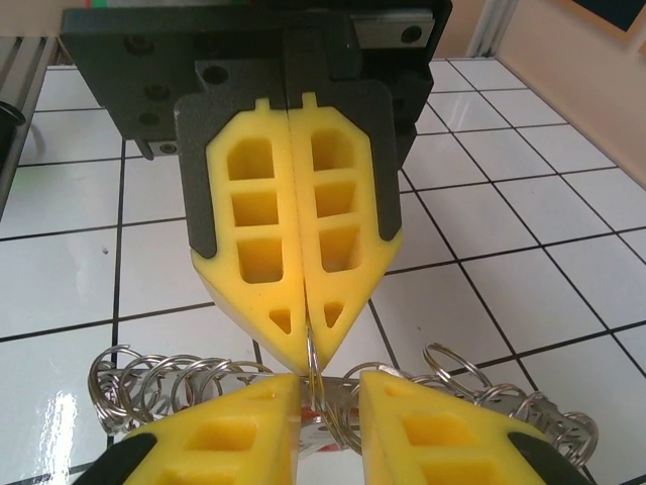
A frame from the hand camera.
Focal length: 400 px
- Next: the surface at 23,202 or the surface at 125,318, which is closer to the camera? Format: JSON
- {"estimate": "surface at 125,318"}
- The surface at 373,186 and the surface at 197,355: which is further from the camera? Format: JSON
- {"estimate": "surface at 197,355"}
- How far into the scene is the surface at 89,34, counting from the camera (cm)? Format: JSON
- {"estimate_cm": 9.1}
